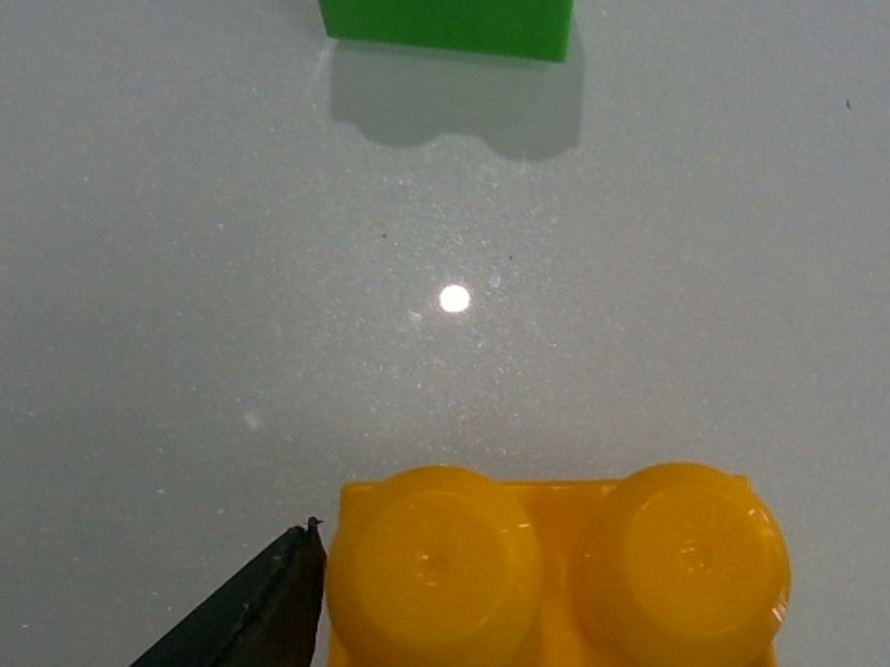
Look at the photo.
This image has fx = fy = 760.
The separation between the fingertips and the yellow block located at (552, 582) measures 0.5 in.
